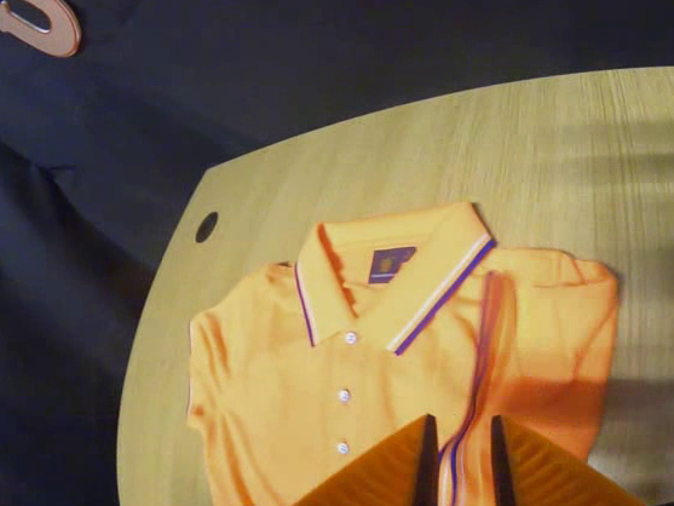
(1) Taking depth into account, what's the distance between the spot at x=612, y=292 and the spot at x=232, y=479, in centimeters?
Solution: It's about 33.9 cm.
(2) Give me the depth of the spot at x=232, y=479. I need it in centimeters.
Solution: Its depth is about 28.1 cm.
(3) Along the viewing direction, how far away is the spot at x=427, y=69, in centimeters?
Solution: Its depth is about 31.5 cm.
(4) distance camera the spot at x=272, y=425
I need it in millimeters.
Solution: It's 287 mm away.
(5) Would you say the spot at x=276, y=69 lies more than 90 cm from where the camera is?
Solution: No
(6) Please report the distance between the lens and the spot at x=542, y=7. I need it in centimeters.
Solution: About 19.7 cm from the camera.
